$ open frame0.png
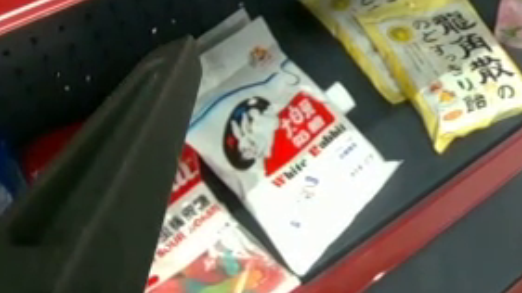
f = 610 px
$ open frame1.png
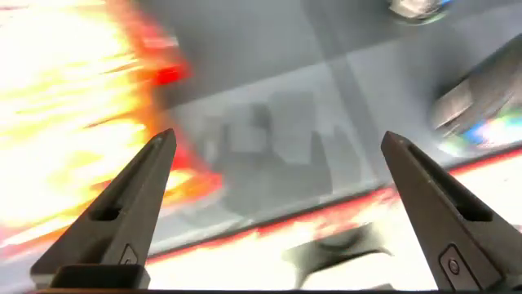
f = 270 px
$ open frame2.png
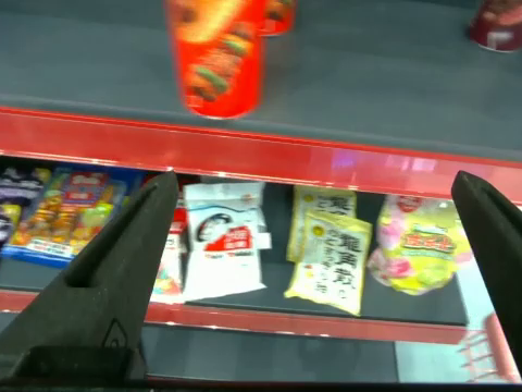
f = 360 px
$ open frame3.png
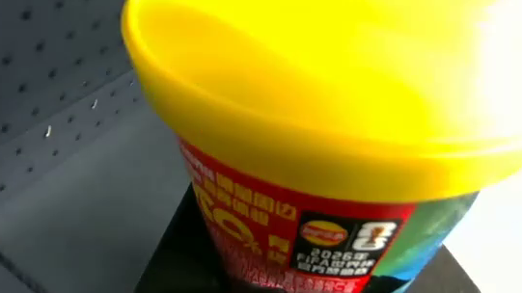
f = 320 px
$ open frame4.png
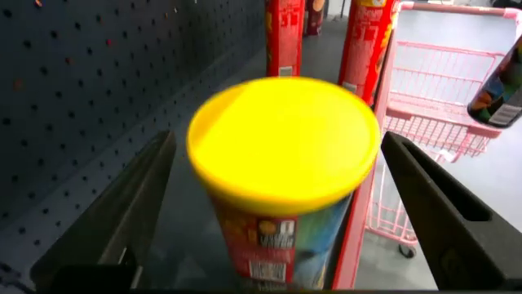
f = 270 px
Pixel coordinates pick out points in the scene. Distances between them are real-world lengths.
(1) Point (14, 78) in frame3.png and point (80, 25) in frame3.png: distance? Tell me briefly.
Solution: Estimated: 6.9 cm.
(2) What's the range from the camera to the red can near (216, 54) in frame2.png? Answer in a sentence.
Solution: The red can near (216, 54) in frame2.png sits about 25.4 cm away.
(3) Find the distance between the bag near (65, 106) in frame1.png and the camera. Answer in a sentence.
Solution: It's 21.2 cm away.
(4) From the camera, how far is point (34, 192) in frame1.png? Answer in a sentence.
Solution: That's 24.7 cm.
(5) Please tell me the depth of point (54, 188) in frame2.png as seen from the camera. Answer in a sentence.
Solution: Point (54, 188) in frame2.png sits about 73.6 cm away.
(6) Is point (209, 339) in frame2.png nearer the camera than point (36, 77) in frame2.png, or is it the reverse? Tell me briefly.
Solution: Closer: point (36, 77) in frame2.png
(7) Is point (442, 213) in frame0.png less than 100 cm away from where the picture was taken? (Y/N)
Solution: Y
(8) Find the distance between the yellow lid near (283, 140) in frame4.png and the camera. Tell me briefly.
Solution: Somewhere near 10.2 cm.
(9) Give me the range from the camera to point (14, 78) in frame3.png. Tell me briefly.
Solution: Roughly 25.4 cm from the viewpoint.
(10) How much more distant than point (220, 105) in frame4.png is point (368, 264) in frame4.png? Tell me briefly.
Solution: by 111.0 cm
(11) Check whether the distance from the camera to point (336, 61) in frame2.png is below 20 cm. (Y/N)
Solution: N
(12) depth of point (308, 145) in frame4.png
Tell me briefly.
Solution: 10.0 cm, roughly.
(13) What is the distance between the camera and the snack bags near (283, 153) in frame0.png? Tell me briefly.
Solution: Maybe 56.7 cm.
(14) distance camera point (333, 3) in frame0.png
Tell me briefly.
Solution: Approximately 69.5 cm.
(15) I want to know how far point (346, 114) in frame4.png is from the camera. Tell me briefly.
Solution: Somewhere near 11.2 cm.
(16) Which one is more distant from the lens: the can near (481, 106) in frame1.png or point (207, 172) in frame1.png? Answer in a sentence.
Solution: Point (207, 172) in frame1.png is more distant.
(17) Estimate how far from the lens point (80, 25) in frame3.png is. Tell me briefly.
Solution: Looks like 28.1 cm.
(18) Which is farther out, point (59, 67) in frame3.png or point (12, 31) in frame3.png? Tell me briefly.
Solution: Point (59, 67) in frame3.png, I'd say.
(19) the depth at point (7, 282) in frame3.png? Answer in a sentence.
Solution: Point (7, 282) in frame3.png sits about 24.5 cm away.
